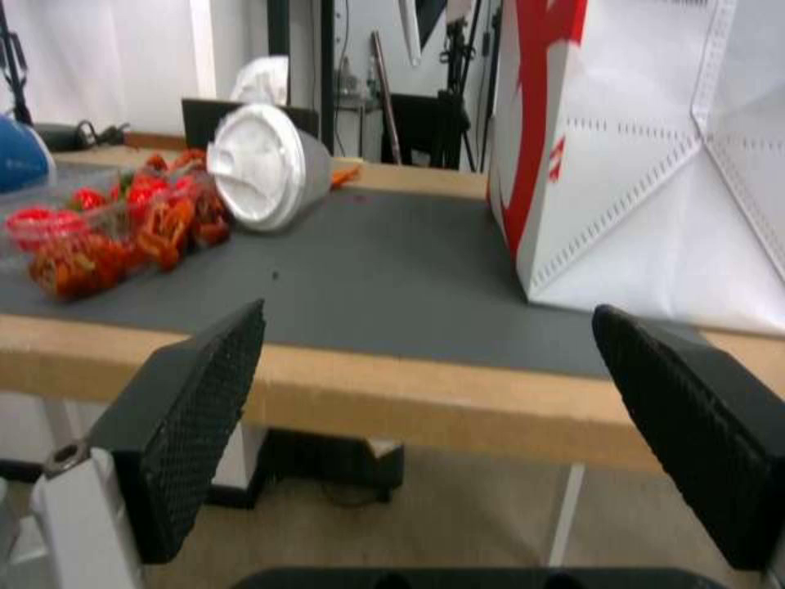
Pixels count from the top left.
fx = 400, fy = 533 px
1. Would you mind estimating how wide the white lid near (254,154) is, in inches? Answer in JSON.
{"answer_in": 3.4}
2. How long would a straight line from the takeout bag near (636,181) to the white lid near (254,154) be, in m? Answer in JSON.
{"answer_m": 0.310}
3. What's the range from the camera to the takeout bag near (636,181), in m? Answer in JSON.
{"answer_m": 0.258}
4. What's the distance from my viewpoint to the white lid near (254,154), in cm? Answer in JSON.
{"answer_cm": 36.7}
